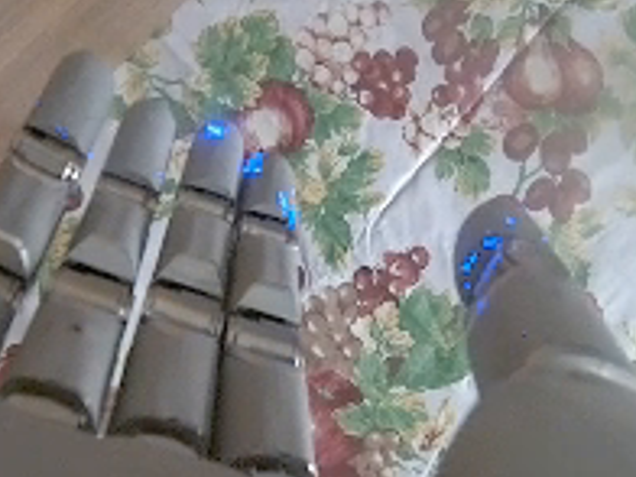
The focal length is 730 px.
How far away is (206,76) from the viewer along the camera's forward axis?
56.9cm

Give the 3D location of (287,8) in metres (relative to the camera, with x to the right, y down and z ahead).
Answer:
(-0.028, -0.171, 0.590)

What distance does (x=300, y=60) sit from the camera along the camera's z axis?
588 mm

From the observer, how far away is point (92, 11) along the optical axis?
41.2 centimetres

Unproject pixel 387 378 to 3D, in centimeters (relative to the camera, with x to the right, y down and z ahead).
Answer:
(5.3, 10.3, 57.8)

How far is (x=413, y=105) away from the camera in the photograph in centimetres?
60.4

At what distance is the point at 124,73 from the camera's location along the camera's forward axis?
0.555m

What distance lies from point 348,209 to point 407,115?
0.088 metres

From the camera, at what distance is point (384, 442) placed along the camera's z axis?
22.57 inches

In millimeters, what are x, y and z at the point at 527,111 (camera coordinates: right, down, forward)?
(171, -97, 625)

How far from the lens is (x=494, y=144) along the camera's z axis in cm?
61.6

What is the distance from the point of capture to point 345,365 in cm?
57.1

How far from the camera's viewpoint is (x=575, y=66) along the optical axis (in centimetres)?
63.9
